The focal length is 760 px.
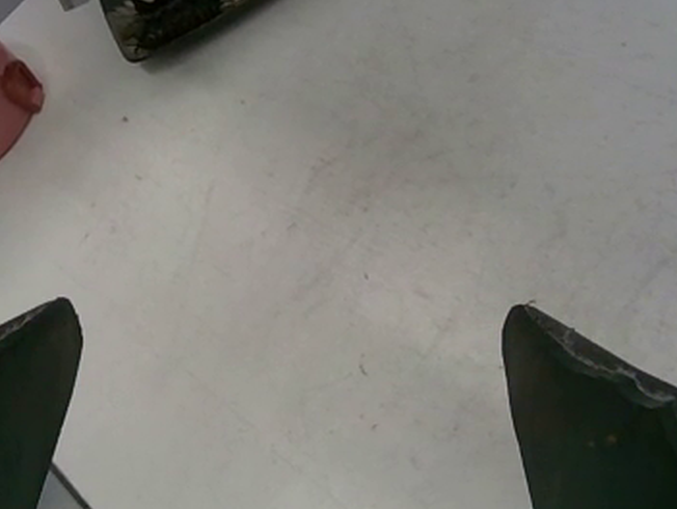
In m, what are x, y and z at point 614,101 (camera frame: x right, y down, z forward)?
(0.161, -0.090, 0.442)

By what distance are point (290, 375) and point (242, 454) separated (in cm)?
5.1

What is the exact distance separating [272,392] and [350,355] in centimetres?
4.9

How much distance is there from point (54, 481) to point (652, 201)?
38.2 centimetres

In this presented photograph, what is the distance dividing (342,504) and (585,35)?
0.317 meters

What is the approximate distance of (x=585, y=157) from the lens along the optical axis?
16.98 inches

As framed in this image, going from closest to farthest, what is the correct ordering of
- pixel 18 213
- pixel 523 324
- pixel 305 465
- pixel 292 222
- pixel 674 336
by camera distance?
pixel 523 324 → pixel 674 336 → pixel 305 465 → pixel 292 222 → pixel 18 213

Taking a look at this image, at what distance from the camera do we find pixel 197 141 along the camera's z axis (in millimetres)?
552

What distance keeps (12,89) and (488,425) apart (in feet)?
1.554

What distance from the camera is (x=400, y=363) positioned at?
41.0 centimetres

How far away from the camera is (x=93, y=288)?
1.696ft

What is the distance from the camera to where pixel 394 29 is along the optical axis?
535mm

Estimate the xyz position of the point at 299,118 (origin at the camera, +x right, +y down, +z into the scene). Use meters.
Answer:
(-0.027, -0.095, 0.526)

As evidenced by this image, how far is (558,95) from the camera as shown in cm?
45.9

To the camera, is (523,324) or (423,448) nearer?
(523,324)

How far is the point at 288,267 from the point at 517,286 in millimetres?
141

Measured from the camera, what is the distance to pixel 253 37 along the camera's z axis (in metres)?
0.588

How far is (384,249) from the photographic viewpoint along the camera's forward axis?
449 millimetres

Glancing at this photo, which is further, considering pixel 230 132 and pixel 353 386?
pixel 230 132

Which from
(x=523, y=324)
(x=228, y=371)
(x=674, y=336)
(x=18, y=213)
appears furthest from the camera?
(x=18, y=213)

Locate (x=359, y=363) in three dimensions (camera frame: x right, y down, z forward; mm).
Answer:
(11, 60, 419)

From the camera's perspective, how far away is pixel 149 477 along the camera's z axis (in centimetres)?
43.0
